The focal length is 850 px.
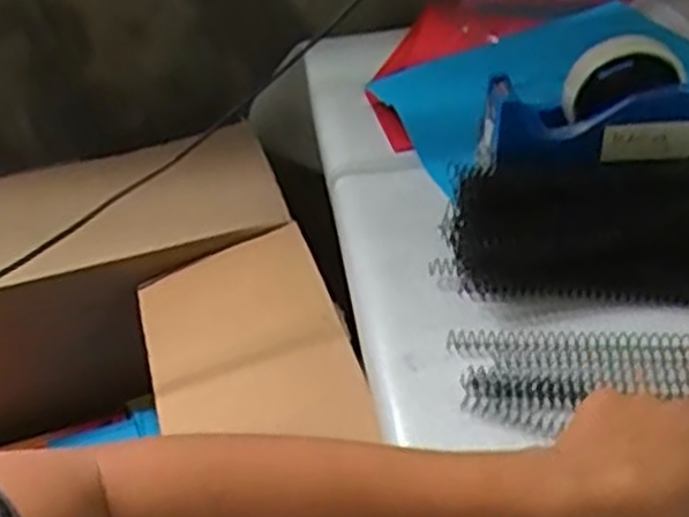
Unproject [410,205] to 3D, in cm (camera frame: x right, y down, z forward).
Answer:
(5.0, -4.0, 64.1)

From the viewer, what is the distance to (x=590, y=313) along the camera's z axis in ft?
1.804

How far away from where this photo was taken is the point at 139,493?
326 millimetres

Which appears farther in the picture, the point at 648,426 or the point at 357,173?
the point at 357,173

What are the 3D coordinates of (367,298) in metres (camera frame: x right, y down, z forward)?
(0.016, 0.027, 0.589)

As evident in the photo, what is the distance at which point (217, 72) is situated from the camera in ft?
3.477

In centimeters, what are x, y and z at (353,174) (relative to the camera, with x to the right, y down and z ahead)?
(0.8, -6.9, 69.4)

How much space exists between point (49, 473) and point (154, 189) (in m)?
0.516

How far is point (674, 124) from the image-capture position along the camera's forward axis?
612 millimetres

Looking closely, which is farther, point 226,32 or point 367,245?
point 226,32

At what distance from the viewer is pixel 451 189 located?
0.626m

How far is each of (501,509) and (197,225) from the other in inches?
21.39

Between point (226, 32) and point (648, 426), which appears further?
point (226, 32)

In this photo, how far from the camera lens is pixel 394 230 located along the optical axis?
2.052 ft

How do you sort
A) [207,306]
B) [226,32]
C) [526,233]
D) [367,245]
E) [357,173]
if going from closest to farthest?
[526,233] < [367,245] < [357,173] < [207,306] < [226,32]

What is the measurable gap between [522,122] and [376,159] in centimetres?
13.6

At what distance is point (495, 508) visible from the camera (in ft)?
1.162

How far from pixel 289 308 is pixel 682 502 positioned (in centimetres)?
44.0

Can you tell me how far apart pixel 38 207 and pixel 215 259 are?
20.8cm

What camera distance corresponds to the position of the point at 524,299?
1.849 ft

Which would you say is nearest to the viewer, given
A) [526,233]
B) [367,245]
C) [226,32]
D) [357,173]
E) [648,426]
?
[648,426]

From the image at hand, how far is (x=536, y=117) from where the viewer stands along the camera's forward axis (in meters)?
0.619

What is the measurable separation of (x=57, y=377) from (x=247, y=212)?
242 millimetres
